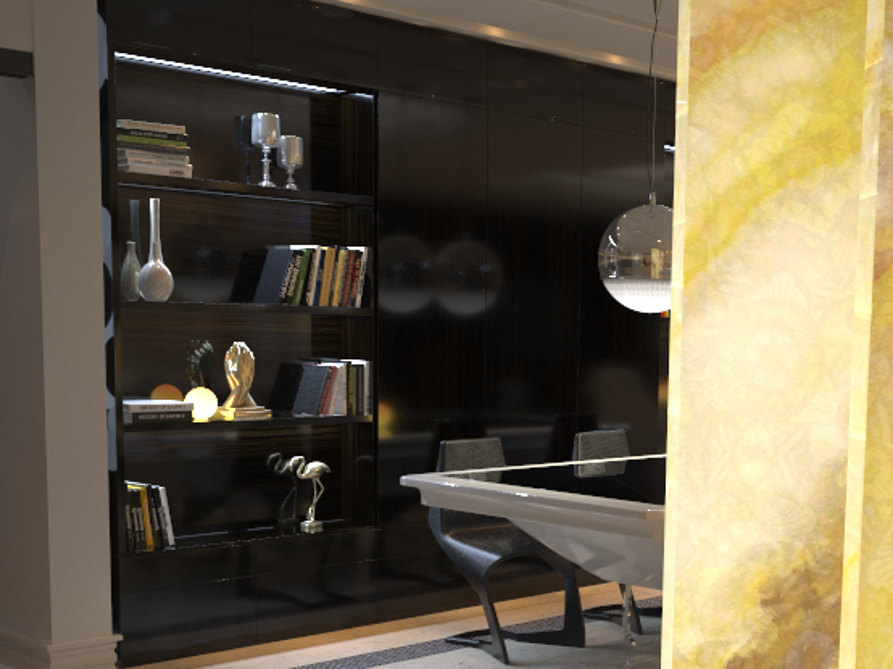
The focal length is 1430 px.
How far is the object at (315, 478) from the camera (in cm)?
621.9
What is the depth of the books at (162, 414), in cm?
557.7
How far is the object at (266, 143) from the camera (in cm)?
589.5
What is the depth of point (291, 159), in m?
5.929
